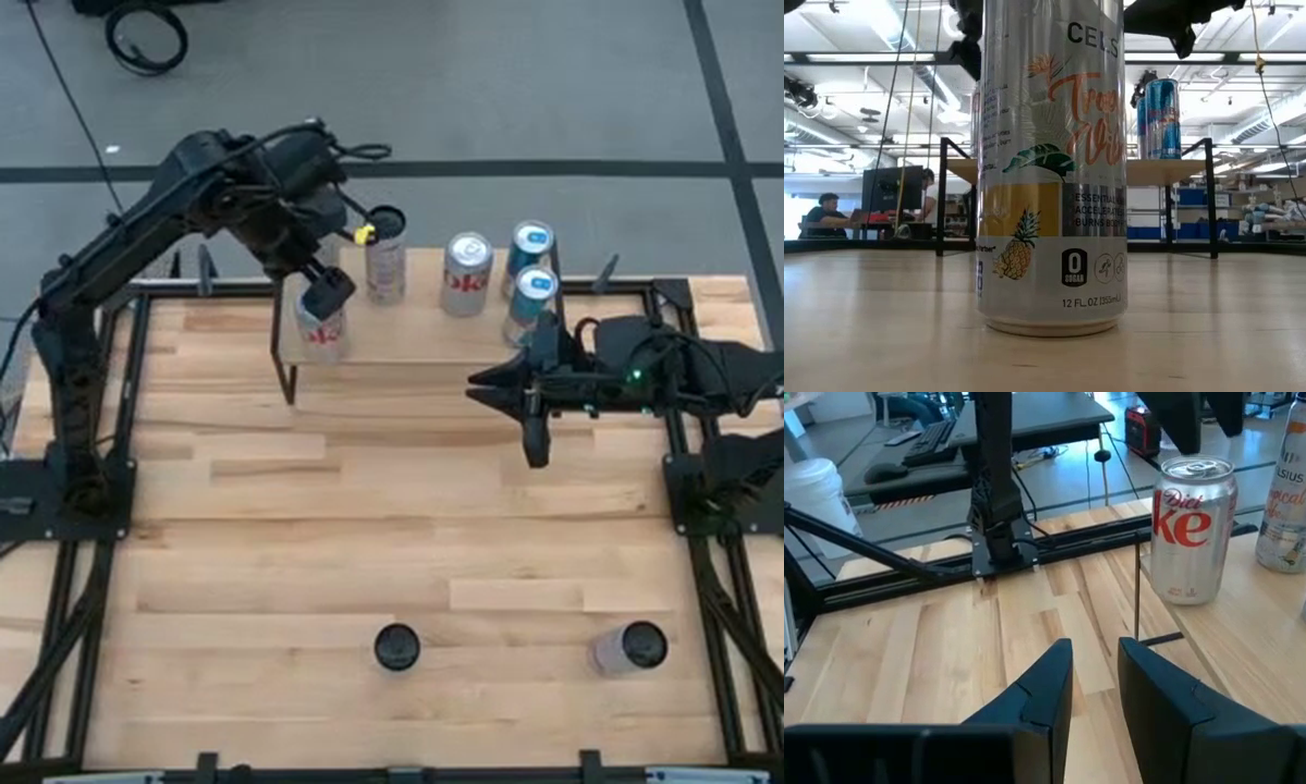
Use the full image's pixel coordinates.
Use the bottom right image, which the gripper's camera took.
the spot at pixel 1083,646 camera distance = 505 mm
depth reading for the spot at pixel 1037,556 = 675 mm
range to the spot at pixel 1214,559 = 290 mm
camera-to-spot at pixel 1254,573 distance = 347 mm
